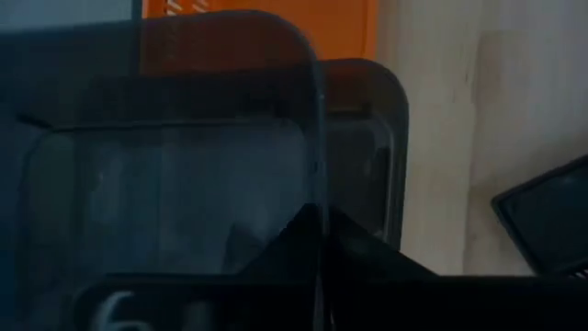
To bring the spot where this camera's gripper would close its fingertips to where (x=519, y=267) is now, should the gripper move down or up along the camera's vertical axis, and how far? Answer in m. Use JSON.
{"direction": "down", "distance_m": 0.081}

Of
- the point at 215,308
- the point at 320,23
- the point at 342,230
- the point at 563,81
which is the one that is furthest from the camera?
the point at 320,23

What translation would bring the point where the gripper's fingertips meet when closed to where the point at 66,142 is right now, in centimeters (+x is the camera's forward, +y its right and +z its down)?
(8.7, -16.4, -3.7)

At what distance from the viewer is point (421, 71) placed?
12.70 inches

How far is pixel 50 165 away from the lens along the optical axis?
197 millimetres

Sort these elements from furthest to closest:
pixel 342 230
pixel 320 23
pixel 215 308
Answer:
pixel 320 23, pixel 342 230, pixel 215 308

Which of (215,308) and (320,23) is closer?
(215,308)

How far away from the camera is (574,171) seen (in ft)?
0.91

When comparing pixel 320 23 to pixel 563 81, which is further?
pixel 320 23

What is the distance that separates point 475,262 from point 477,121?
0.484 ft

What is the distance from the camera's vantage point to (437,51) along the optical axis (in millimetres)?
316

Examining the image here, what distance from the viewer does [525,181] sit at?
294 millimetres

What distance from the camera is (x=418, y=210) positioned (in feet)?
1.07

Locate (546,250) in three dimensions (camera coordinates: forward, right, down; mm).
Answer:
(287, 244, 80)

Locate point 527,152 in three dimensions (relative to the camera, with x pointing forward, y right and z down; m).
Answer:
(0.292, 0.230, -0.016)

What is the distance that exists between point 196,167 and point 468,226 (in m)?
0.28

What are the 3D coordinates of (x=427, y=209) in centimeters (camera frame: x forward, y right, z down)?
(32.5, 14.4, 4.4)

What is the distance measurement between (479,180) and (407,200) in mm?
74

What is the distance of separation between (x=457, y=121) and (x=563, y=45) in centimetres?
11.3

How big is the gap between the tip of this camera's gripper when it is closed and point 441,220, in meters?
0.26

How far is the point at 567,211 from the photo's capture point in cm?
28.1

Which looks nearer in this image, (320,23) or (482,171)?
(482,171)

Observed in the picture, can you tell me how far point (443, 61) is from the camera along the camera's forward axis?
0.32 meters

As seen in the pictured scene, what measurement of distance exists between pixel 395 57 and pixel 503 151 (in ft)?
0.49

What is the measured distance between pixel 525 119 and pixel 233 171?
0.960 feet

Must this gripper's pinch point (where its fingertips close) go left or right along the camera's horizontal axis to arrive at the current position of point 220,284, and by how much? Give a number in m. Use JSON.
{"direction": "left", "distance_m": 0.019}

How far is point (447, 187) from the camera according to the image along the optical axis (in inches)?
12.49
